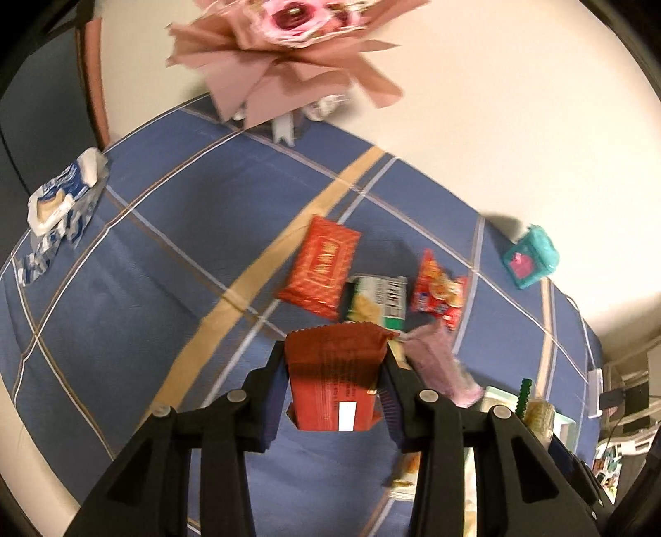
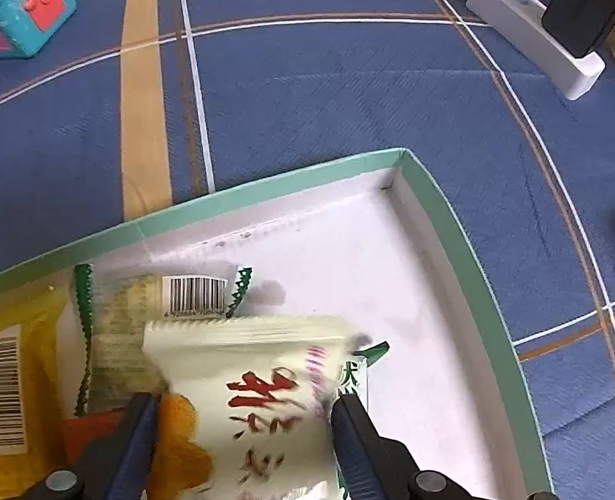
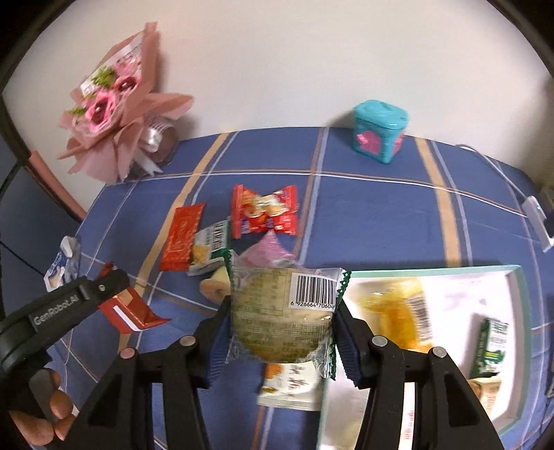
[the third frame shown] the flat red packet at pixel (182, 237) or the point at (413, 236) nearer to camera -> the point at (413, 236)
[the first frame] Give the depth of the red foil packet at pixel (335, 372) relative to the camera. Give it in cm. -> ~10.0 cm
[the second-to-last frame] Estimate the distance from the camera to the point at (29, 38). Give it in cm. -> ~22.7 cm
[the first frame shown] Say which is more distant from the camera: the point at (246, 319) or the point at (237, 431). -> the point at (246, 319)
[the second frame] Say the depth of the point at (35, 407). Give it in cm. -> ~11.5 cm
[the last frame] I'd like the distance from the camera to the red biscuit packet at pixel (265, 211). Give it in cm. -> ~25.7 cm
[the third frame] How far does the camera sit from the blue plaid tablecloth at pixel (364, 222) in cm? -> ~26.0 cm
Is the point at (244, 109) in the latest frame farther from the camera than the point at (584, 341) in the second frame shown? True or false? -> true
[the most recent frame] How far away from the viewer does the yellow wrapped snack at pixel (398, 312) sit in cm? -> ~16.0 cm
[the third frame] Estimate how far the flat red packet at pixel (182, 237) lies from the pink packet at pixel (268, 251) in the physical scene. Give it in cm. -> ~14.8 cm
